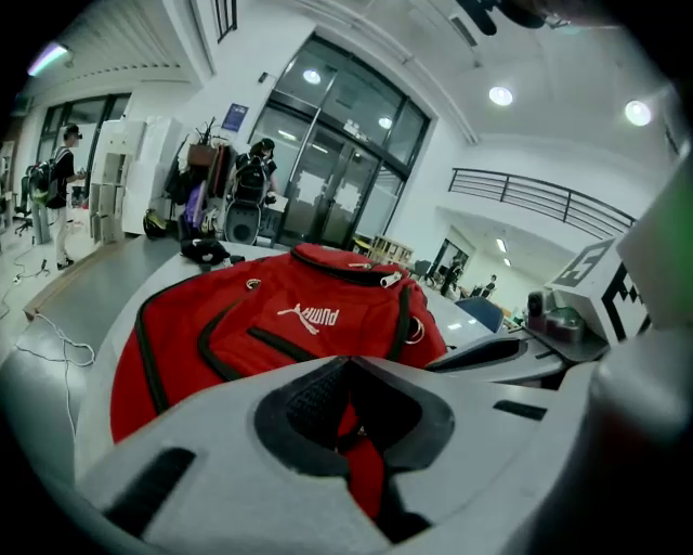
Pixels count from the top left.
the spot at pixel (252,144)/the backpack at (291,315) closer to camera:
the backpack at (291,315)
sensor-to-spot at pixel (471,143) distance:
3.33 metres
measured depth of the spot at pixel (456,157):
3.60 metres
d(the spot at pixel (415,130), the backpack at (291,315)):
5.22 metres
